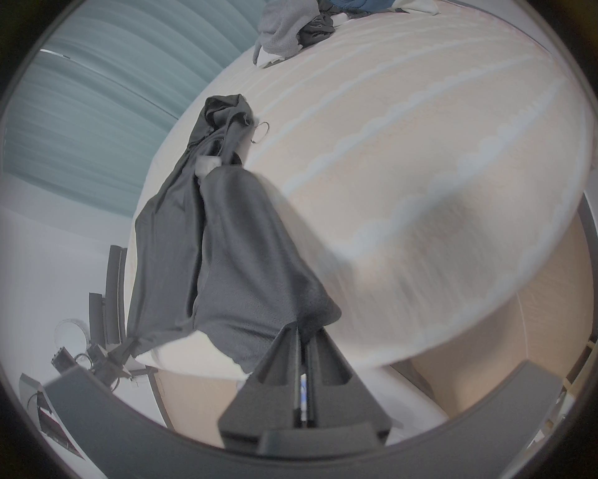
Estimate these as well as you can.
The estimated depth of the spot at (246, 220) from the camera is 127 mm.
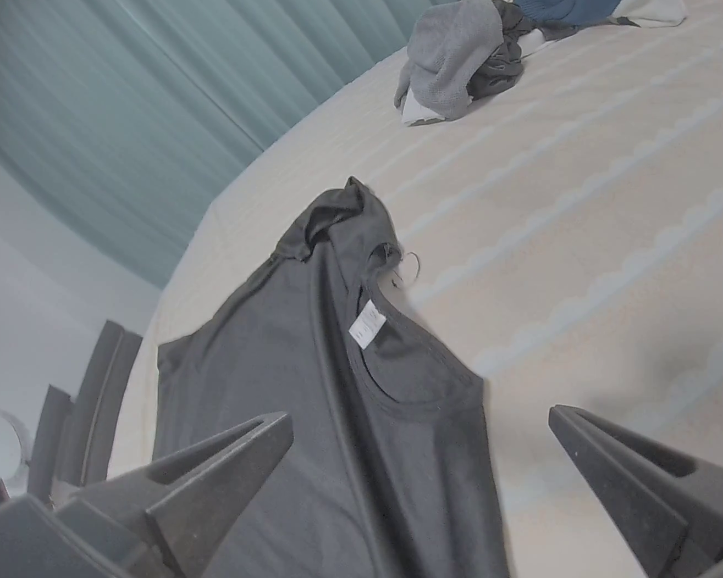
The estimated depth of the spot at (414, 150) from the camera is 352 mm.
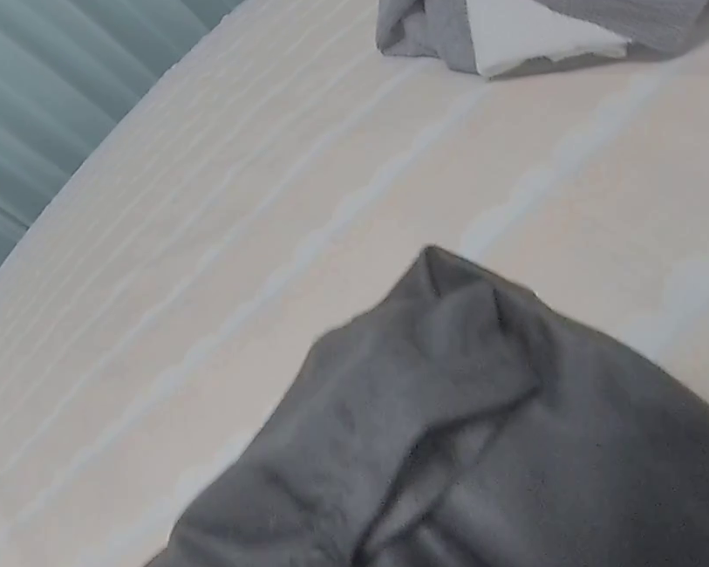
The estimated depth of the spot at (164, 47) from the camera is 1142 mm.
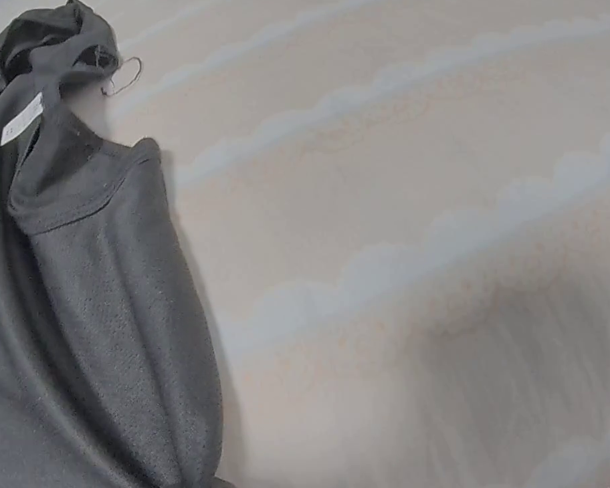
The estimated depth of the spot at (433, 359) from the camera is 95 mm.
